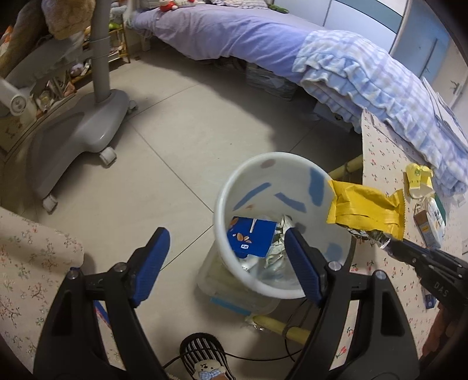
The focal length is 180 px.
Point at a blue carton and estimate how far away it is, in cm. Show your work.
Position in the image: (251, 238)
Edge pixels: (248, 255), (253, 218)
Apparent size = √((253 - 248)² + (255 - 218)²) = 37 px
Real size ≈ 6.5 cm
Distance = focal length × real size / apparent size = 180 × 6.5 / 37 = 31.6 cm
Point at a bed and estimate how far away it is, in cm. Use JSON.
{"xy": [234, 29], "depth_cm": 52.8}
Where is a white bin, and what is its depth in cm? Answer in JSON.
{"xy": [278, 156], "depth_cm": 23.7}
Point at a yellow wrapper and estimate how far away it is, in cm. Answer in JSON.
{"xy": [365, 210], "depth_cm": 14.4}
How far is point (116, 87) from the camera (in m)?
0.816
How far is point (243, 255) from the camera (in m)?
0.295
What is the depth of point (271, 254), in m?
0.294
